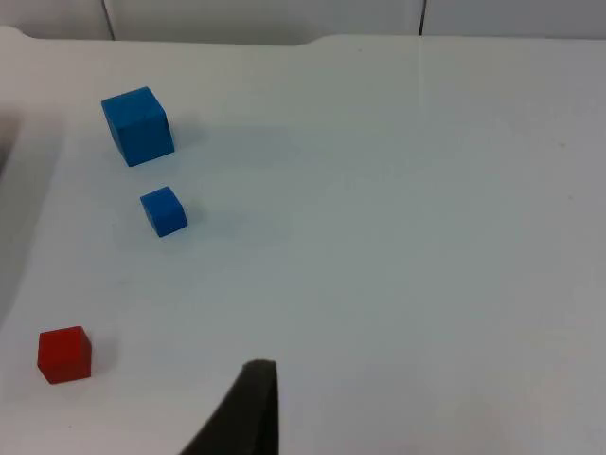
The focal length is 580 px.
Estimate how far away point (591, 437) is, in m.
0.397
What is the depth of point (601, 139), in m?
0.601
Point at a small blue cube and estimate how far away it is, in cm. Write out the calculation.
Location: (164, 210)
Endpoints: (155, 191), (173, 231)
Size in the image = √((173 − 155)² + (231 − 191)²) = 44 px
Real size ≈ 4.0 cm
Depth = focal length × real size / size in the image = 580 × 4.0 / 44 = 52.7 cm
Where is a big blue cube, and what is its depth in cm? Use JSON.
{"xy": [138, 127], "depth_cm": 55.0}
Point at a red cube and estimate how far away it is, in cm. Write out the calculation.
Location: (64, 354)
Endpoints: (37, 360), (91, 350)
Size in the image = √((91 − 37)² + (360 − 350)²) = 55 px
Real size ≈ 3.8 cm
Depth = focal length × real size / size in the image = 580 × 3.8 / 55 = 40.1 cm
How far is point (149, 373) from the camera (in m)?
0.434
